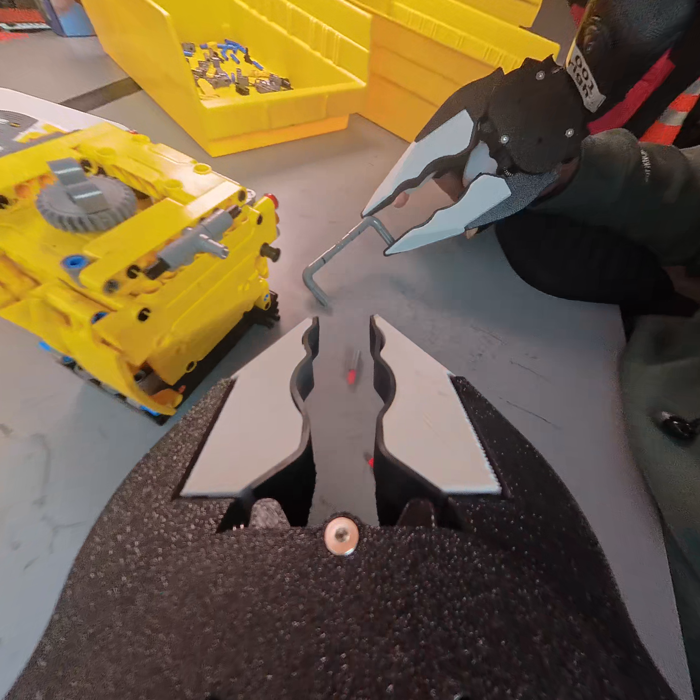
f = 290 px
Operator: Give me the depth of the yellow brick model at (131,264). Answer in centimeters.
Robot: 9.4 cm
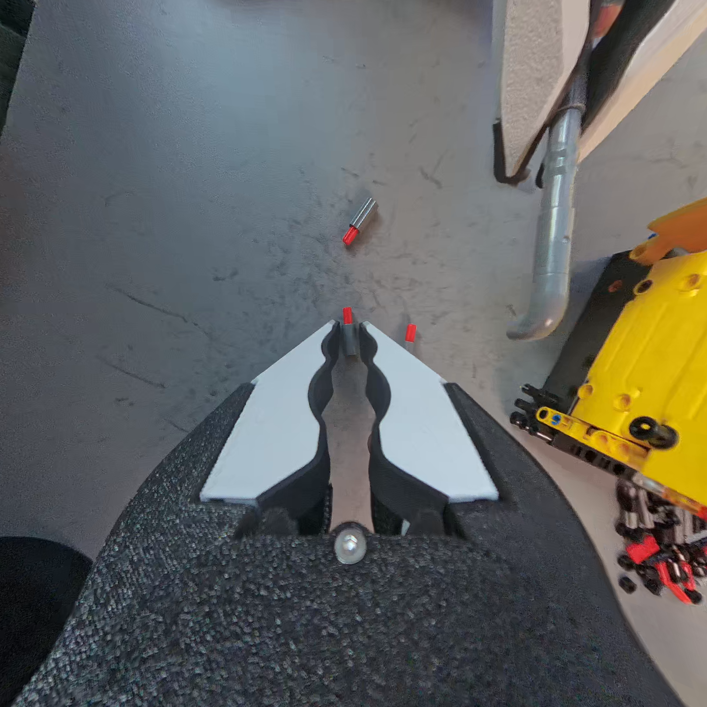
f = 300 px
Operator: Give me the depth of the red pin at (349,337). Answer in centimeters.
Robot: 15.3 cm
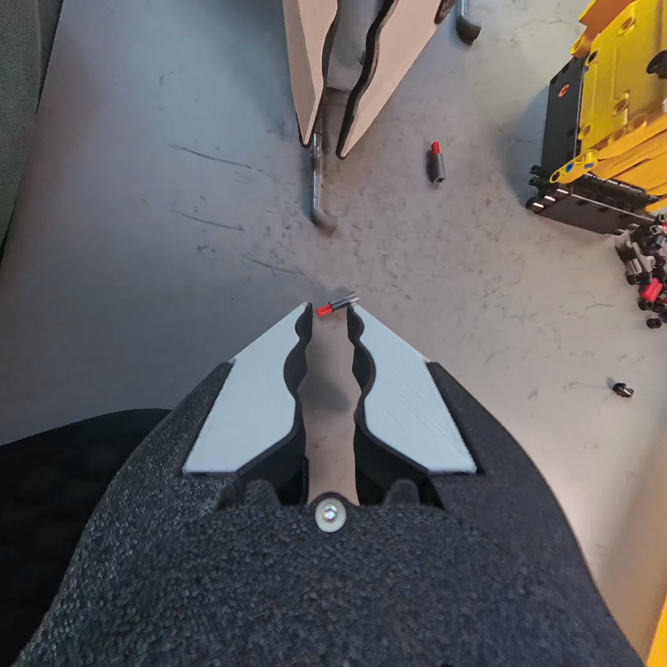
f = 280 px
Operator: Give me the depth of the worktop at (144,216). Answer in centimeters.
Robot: 14.7 cm
